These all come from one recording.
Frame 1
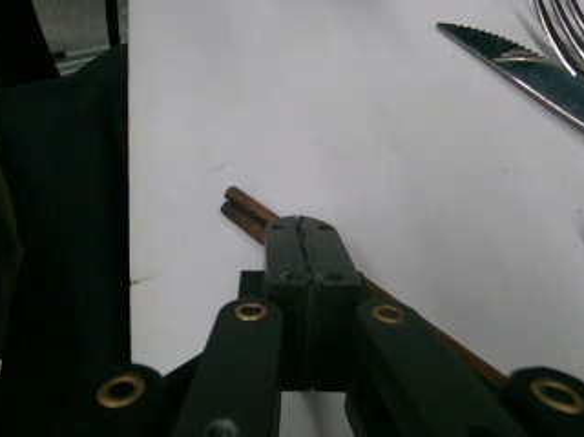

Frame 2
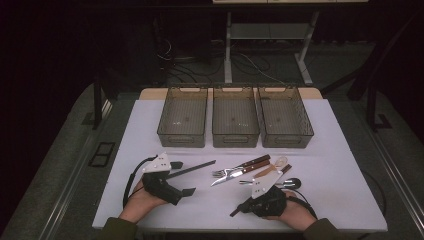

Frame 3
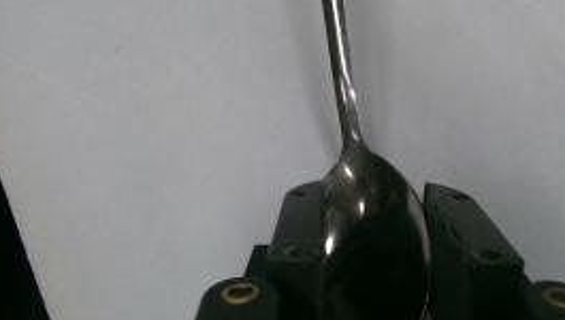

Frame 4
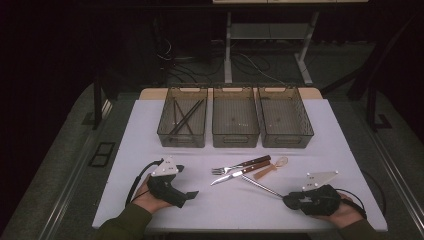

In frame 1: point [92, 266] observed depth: 6.9 inches.
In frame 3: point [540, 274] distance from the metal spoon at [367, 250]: 1.9 inches.
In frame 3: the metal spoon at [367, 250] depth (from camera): 3.4 inches.
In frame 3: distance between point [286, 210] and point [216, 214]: 1.4 inches.
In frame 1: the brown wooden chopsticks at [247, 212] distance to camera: 4.7 inches.
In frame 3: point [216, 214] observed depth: 4.7 inches.
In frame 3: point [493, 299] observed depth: 2.6 inches.
